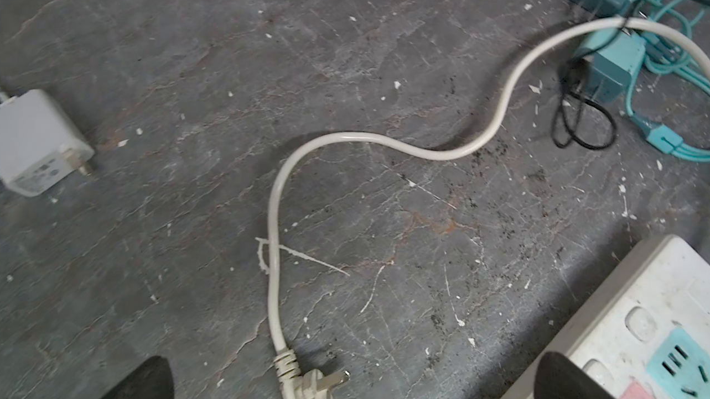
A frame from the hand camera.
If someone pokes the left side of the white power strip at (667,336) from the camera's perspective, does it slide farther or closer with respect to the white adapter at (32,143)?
farther

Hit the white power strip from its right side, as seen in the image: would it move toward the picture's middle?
yes

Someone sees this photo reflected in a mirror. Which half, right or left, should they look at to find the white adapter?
right

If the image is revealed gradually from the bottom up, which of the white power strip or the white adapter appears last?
the white adapter

